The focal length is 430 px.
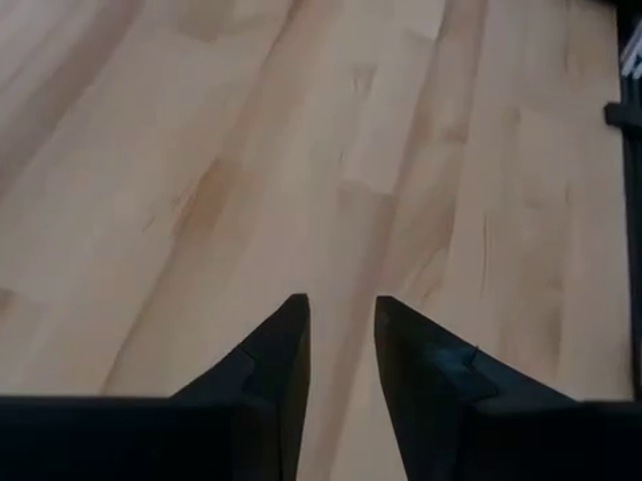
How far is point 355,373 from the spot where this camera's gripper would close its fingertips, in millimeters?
175

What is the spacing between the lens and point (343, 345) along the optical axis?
0.912ft

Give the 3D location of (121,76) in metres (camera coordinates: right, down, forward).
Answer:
(-0.155, -0.126, 0.329)

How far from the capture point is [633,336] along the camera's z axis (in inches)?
12.82

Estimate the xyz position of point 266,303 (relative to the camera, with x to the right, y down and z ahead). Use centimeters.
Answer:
(-3.5, 4.1, 27.9)

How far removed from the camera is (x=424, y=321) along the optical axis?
0.092 meters

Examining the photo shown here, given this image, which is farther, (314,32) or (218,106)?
(314,32)

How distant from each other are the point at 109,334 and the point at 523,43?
466 millimetres

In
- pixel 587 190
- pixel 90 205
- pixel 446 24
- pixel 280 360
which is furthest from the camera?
pixel 446 24

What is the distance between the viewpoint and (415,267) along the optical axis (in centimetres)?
31.2

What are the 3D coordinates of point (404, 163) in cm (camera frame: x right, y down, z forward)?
(6.7, -6.1, 35.0)

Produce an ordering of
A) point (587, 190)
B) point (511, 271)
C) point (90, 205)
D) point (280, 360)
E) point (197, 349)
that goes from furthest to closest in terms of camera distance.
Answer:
point (587, 190)
point (511, 271)
point (90, 205)
point (197, 349)
point (280, 360)

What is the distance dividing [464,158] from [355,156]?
97 millimetres

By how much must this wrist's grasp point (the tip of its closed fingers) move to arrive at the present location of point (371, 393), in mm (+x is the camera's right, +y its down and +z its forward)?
(24, 75, 160)

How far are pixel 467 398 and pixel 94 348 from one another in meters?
0.244

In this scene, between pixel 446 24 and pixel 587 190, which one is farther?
pixel 446 24

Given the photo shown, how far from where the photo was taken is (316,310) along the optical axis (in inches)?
11.18

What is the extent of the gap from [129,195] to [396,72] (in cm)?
25.4

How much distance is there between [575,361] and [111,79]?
0.400m

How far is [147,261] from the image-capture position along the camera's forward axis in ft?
0.899

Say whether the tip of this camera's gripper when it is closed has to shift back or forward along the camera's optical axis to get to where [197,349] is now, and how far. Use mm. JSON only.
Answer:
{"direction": "forward", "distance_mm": 149}

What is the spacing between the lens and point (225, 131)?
32.8cm

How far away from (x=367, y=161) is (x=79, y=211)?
0.210m

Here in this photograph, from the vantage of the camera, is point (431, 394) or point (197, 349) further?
point (197, 349)

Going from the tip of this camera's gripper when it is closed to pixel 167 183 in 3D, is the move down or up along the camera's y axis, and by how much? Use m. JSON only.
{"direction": "up", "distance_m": 0.060}

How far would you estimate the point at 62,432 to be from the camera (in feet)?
0.112

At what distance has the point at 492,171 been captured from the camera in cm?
36.6
